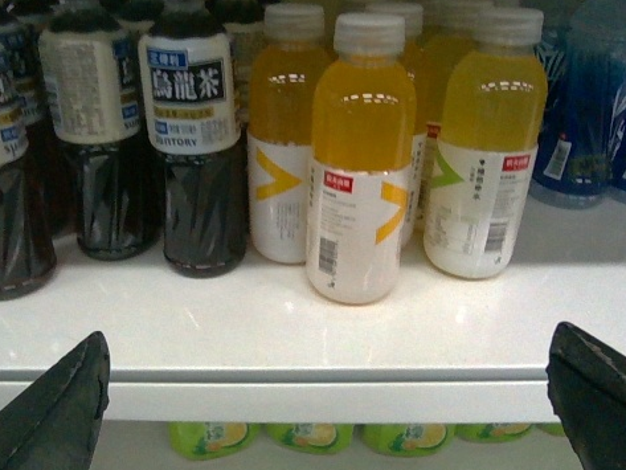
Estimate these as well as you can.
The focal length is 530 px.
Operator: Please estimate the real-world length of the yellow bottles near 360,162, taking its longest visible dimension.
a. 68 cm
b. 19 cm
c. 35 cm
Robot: b
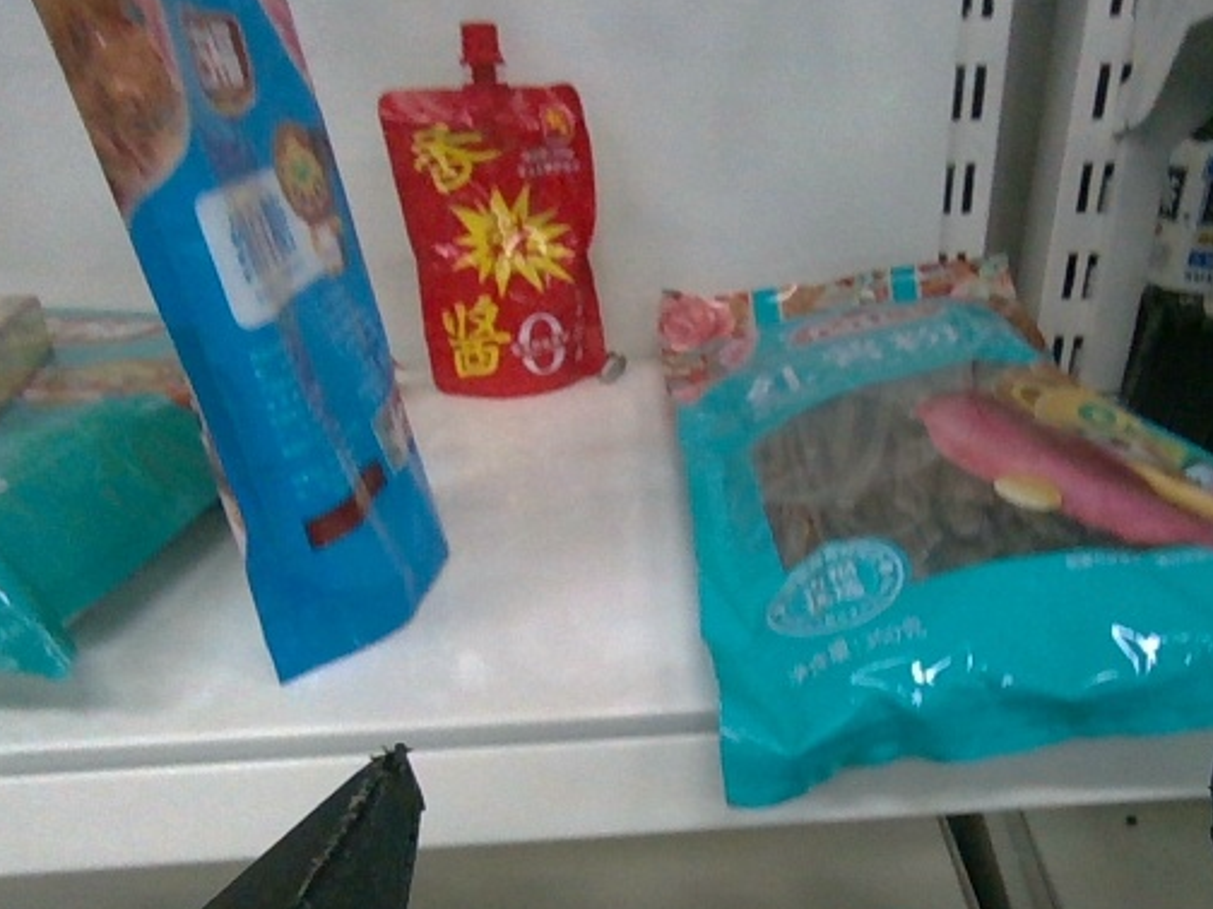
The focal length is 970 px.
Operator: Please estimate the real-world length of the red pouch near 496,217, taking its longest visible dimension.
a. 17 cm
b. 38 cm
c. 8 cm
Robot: a
